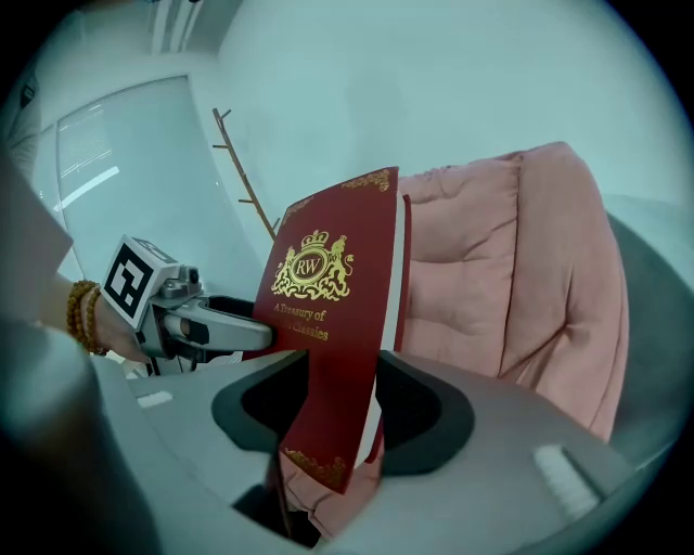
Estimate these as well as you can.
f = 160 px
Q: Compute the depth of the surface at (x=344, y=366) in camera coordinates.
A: 9.5 cm.
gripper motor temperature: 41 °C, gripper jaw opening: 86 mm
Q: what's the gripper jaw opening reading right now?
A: the gripper jaw opening reads 86 mm.
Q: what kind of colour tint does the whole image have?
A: a cool blue-green tint
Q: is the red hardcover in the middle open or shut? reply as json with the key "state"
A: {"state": "shut"}
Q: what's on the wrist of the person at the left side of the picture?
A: a beaded bracelet
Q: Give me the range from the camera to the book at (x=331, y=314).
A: 10.7 cm.
